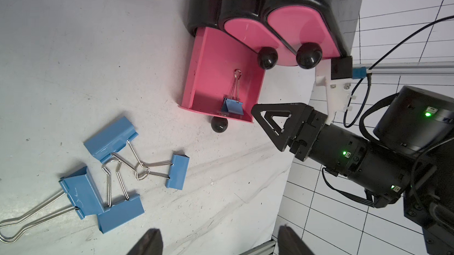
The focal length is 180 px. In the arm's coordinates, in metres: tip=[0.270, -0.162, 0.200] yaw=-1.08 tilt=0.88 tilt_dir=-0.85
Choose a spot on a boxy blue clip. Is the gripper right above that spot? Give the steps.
Boxy blue clip: at (108, 141)
Where the gripper would land: (93, 149)
Error right in the picture ≈ 0.014 m
Error up in the picture ≈ 0.006 m
Picture right, in the arm's axes = (cos(yaw), sin(yaw)) = (cos(-1.08), sin(-1.08)) = (0.471, -0.882)
Picture up, in the arm's axes = (-sin(yaw), cos(yaw)) = (0.882, 0.471)
Move = error right × picture right + error up × picture up = 0.014 × (0.471, -0.882) + 0.006 × (0.882, 0.471) = (0.012, -0.010) m
New position = tip + move = (0.270, -0.162) + (0.012, -0.010) = (0.282, -0.172) m
Distance to move = √(0.012² + (-0.010)²) = 0.016 m
Lined up (within 0.02 m)? 0.016 < 0.02, so yes
